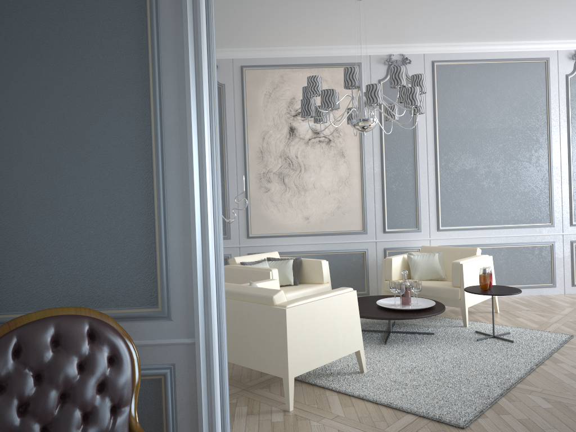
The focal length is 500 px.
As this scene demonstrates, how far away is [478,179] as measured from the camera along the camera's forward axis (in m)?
5.41

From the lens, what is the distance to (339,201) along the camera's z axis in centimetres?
536

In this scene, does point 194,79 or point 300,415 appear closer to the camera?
point 194,79

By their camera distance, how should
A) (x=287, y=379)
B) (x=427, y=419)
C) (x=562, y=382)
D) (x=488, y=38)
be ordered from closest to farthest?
(x=427, y=419) → (x=287, y=379) → (x=562, y=382) → (x=488, y=38)

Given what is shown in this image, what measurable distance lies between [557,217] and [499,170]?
0.82 m

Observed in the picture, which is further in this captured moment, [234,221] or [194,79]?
[234,221]

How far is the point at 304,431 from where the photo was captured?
7.97 ft

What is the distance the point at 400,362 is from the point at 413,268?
1.55 m

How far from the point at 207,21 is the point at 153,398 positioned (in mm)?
1320

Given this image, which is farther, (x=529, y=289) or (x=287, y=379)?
(x=529, y=289)

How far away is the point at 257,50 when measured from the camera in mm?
5277

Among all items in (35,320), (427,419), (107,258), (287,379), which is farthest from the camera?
(287,379)

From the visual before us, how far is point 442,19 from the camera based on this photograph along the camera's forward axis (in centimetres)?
459

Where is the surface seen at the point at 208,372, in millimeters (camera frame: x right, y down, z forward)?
(-272, 566, 1707)

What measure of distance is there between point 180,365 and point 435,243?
420 centimetres

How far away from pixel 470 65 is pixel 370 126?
218cm

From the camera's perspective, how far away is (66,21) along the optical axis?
167cm

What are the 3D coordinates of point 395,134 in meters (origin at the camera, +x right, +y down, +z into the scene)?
(1.16, -0.79, 5.38)

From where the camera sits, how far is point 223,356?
1792 mm

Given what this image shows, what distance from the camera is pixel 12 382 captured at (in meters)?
1.34

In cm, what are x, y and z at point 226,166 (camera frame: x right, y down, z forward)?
(-66, -44, 530)

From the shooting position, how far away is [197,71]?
1.69m

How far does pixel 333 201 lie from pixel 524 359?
100.0 inches
